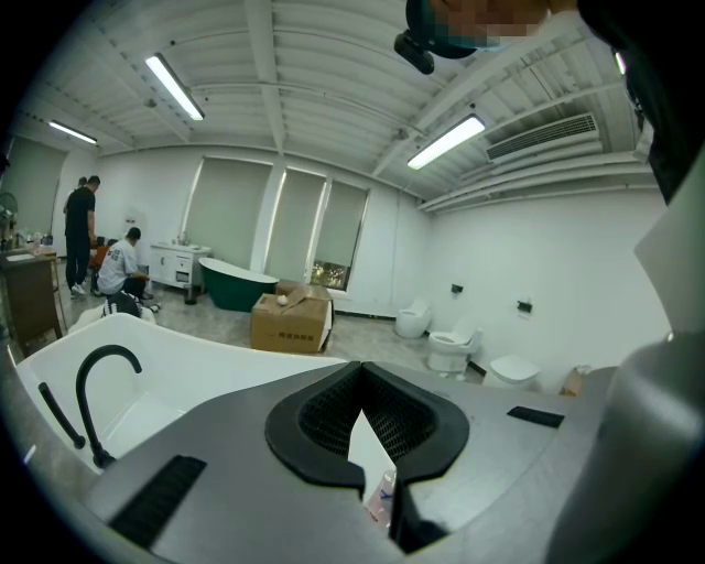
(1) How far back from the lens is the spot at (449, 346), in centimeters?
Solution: About 169.9 cm.
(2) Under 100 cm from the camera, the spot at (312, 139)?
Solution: No.
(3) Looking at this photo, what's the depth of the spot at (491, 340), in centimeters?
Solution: About 173.4 cm.
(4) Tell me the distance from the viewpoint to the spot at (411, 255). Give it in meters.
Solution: About 3.258 m.
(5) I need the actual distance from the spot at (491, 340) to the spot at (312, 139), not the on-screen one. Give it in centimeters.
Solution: About 385.5 cm.
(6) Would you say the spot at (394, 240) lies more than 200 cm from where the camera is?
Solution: Yes.
